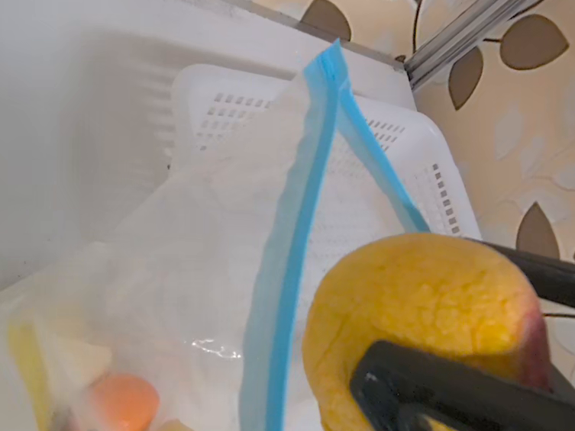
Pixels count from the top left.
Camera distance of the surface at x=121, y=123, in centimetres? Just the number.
47.5
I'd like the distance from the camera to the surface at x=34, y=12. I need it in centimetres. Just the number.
46.8
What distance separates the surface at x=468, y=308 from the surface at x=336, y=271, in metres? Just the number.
0.034
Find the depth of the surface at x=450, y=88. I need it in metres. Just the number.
0.852
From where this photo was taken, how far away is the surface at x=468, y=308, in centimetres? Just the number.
11.2
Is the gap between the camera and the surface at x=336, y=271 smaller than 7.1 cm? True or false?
false
